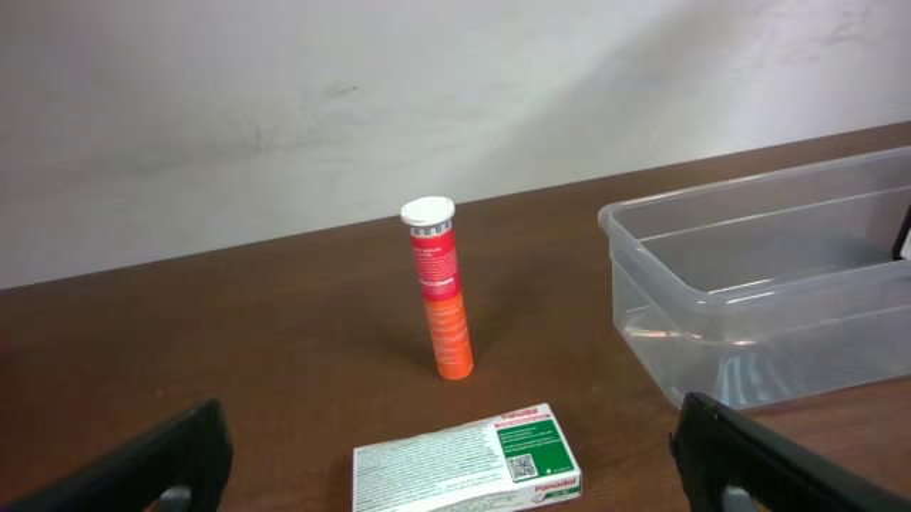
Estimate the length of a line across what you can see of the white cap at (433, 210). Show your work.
Actual size: about 3.3 cm
Opposite edges: (402, 215), (454, 207)
Size in the image = sqrt((454 - 402)^2 + (215 - 207)^2) = 53 px
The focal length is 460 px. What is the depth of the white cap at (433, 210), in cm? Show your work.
Distance = focal length * actual size / size in the image = 460 * 3.3 / 53 = 28.6 cm
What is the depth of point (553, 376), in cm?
33.8
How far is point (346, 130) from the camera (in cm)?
57.9
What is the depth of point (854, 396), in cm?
28.7
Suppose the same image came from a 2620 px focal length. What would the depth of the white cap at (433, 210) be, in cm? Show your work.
Distance = focal length * actual size / size in the image = 2620 * 3.3 / 53 = 163.1 cm
